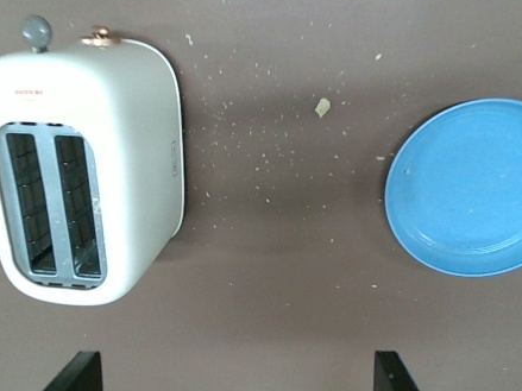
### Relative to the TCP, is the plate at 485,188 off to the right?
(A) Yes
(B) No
A

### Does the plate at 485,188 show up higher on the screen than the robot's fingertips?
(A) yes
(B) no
A

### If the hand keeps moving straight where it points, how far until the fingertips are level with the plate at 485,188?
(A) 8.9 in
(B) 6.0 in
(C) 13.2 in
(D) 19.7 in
C

